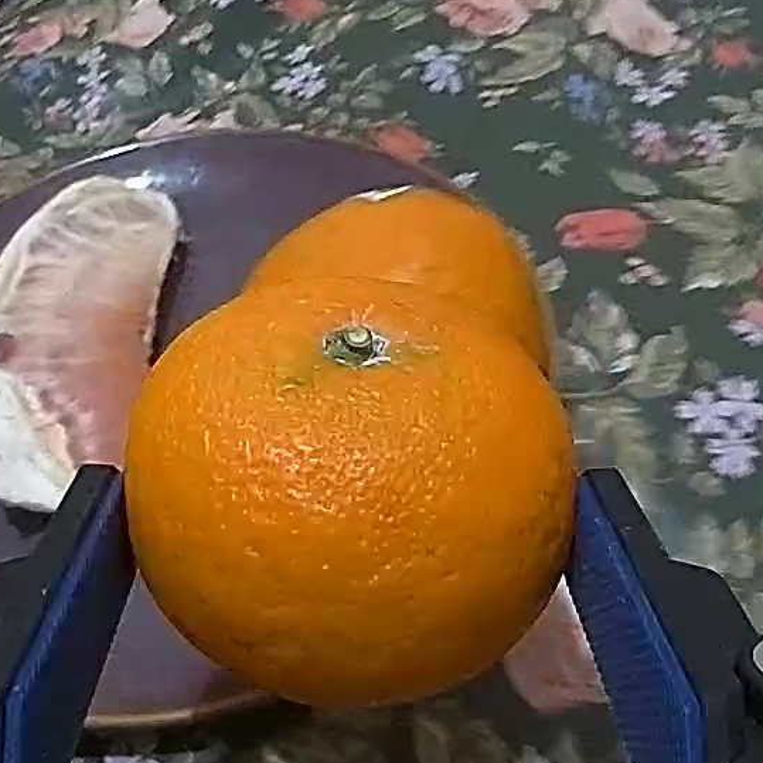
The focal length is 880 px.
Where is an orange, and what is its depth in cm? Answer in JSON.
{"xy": [348, 462], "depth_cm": 9.3}
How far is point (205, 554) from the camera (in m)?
0.09
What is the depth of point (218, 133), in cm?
28.0
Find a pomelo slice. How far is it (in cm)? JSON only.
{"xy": [65, 309], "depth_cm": 22.2}
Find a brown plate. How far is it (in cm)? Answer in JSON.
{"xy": [238, 187], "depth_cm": 26.7}
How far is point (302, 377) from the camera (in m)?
0.10
